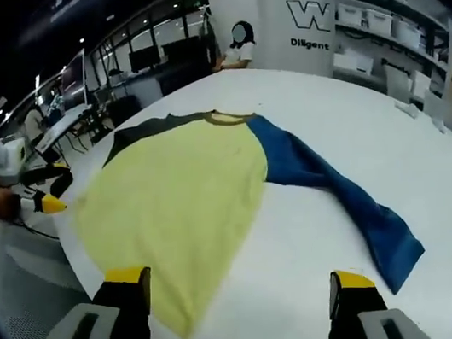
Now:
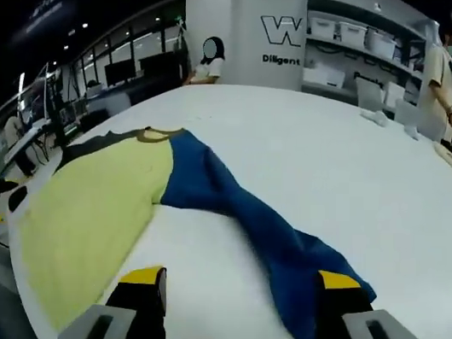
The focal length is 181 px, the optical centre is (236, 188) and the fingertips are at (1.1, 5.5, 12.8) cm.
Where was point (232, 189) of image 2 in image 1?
[330, 169]
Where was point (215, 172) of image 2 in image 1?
[308, 154]
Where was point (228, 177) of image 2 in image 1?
[320, 159]
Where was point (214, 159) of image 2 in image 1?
[300, 142]
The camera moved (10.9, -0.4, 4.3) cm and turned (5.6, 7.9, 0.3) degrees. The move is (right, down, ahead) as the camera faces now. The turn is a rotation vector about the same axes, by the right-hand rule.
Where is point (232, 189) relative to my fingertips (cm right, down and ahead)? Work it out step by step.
Same point in image 1: (330, 169)
Lens distortion: too large to triangulate
Depth by eye: about 21.2 cm
Right of the camera = (x - centre x) * depth / focal length = (232 - 236) * 21.2 / 181 = -0.5 cm
Down from the camera = (y - centre y) * depth / focal length = (189 - 188) * 21.2 / 181 = 0.1 cm
From the fingertips = (right, down, depth) - fingertips = (-0.5, 0.1, 21.2) - (1.1, 5.5, 12.8) = (-1.6, -5.4, 8.4) cm
Between the fingers? no
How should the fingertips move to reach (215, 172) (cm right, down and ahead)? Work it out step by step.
Same point in image 1: (308, 154)
Lens distortion: too large to triangulate
Depth by eye: about 25.0 cm
Right of the camera: about -3.0 cm
Down from the camera: about -2.4 cm
From the fingertips = (right, down, depth) - fingertips = (-3.0, -2.4, 25.0) - (1.1, 5.5, 12.8) = (-4.1, -7.9, 12.2) cm
Between the fingers? no
